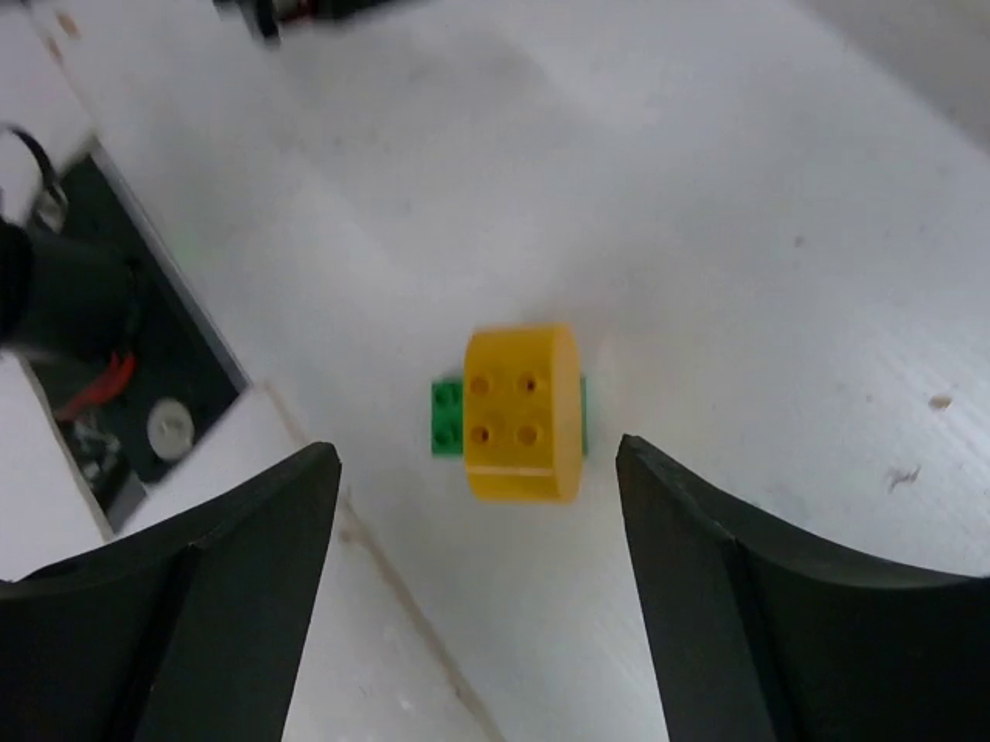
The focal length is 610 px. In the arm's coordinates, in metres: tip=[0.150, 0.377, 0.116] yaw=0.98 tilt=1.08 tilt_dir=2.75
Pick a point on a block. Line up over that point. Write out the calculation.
Block: at (523, 433)
Where the gripper would land: (537, 460)
Error right in the image ≈ -0.004 m
Error up in the image ≈ 0.008 m
Image right, in the arm's axes = (cos(yaw), sin(yaw)) = (cos(0.98), sin(0.98)) = (0.557, 0.830)
Image up, in the arm's axes = (-sin(yaw), cos(yaw)) = (-0.830, 0.557)
Move = error right × image right + error up × image up = -0.004 × (0.557, 0.830) + 0.008 × (-0.830, 0.557) = (-0.009, 0.001) m
Goal = tip + move = (0.150, 0.377) + (-0.009, 0.001) = (0.141, 0.378) m
Length of the move = √((-0.009)² + 0.001²) = 0.009 m
Lined up before the move (within 0.02 m)? 0.009 < 0.02, so yes
